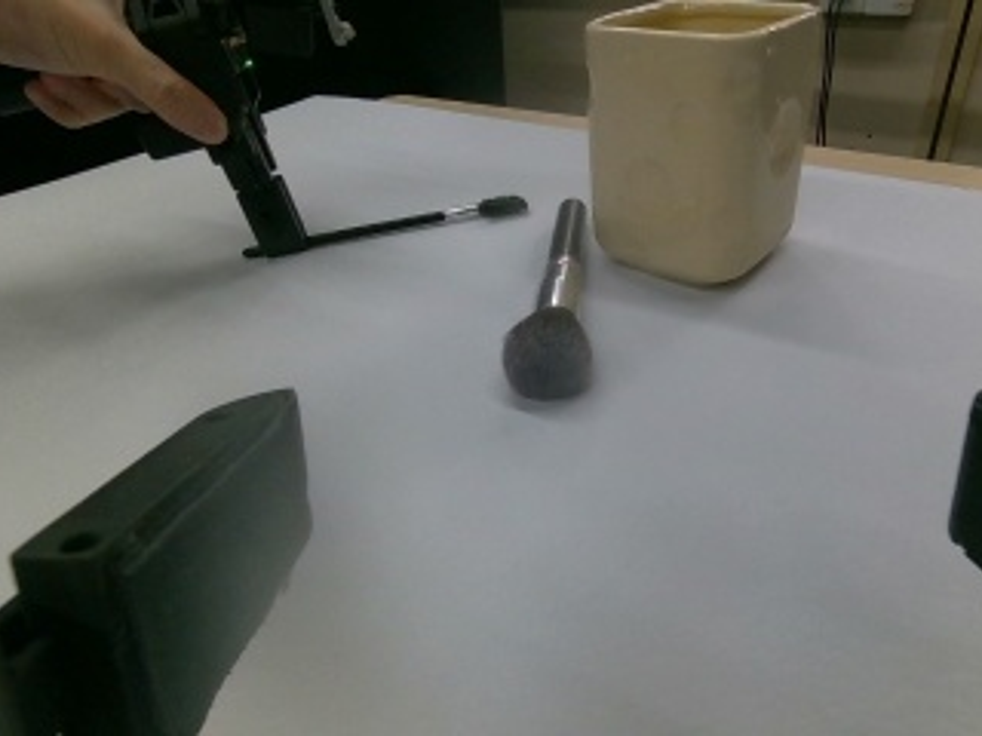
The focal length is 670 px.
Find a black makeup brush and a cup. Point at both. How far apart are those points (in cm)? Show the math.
Black makeup brush: pixel (547, 345), depth ≈ 24.2 cm
Cup: pixel (701, 65), depth ≈ 25.0 cm
Difference across the image ≈ 12.0 cm
Depth difference = 25.0 - 24.2 = 0.8 cm
Straight-line distance = sqrt(difference across the image^2 + depth difference^2) = sqrt(12.0^2 + 0.8^2) = 12.0 cm
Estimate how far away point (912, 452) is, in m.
0.216
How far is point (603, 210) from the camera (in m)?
0.316
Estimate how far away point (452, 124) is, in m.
0.557
